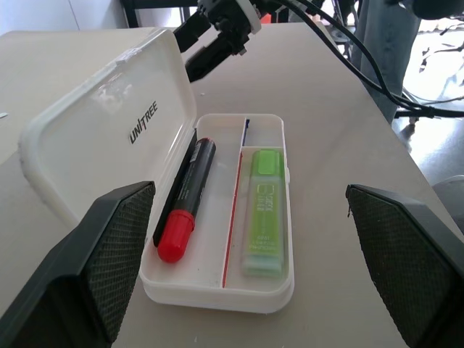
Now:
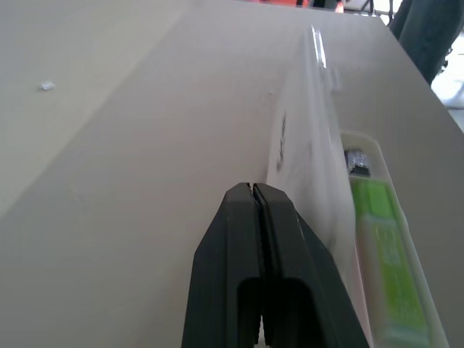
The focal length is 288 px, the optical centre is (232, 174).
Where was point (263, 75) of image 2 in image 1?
[202, 82]
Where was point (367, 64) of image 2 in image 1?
[302, 63]
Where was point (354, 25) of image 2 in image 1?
[299, 33]
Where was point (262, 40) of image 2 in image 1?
hidden
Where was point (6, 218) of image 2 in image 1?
out of view
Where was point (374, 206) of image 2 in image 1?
[261, 169]
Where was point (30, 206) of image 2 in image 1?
out of view
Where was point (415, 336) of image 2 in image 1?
[272, 262]
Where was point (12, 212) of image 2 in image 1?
out of view
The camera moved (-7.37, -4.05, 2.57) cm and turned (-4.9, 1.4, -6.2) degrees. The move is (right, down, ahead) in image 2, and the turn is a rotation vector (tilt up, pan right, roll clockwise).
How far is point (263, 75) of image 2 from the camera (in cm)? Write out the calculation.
Same point in image 1: (202, 82)
Lens distortion: small
Without the rotation = (202, 82) rotated by (4.9, -1.4, 6.2) degrees = (206, 51)
Shift in x = 206 − 263 = -57 px
Pixels from centre = 206 − 232 = -26 px
Depth = (focal length × move right − pixels from centre × move ahead) / shift = (288 × (-7.37) − (-26) × 2.57) / (-57) = (-2122.56 − (-66.82)) / (-57) = -2055.74 / (-57) = 36.1 cm
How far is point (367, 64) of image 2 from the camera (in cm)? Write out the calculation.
Same point in image 1: (302, 63)
Lens distortion: small
Without the rotation = (302, 63) rotated by (4.9, -1.4, 6.2) degrees = (310, 43)
Shift in x = 310 − 367 = -57 px
Pixels from centre = 310 − 232 = 78 px
Depth = (focal length × move right − pixels from centre × move ahead) / shift = (288 × (-7.37) − 78 × 2.57) / (-57) = (-2122.56 − 200.46) / (-57) = -2323.02 / (-57) = 40.8 cm
